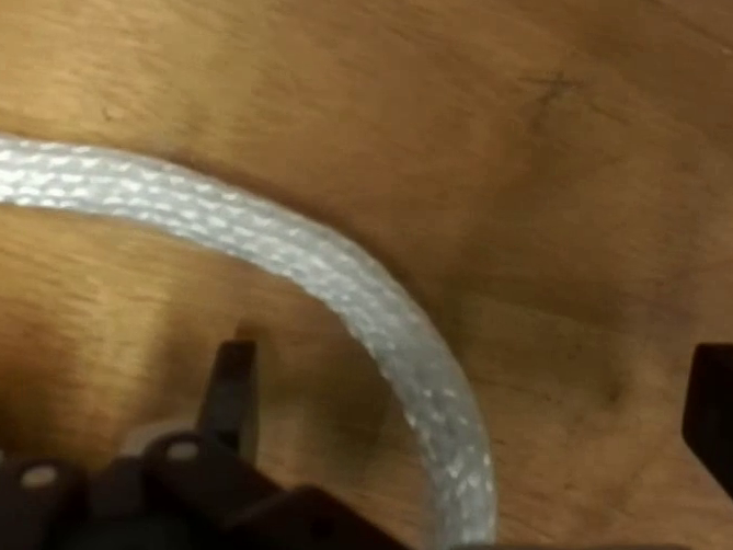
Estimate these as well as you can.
The camera is separated from point (x=732, y=96) by 6.6 inches.
The depth at point (x=472, y=416) is 6.6 inches.
Point (x=379, y=145) appears at a camera distance of 6.4 inches.
The depth of point (x=139, y=105) is 6.2 inches.
The distance between the camera and point (x=32, y=46) comes out to 6.1 inches.
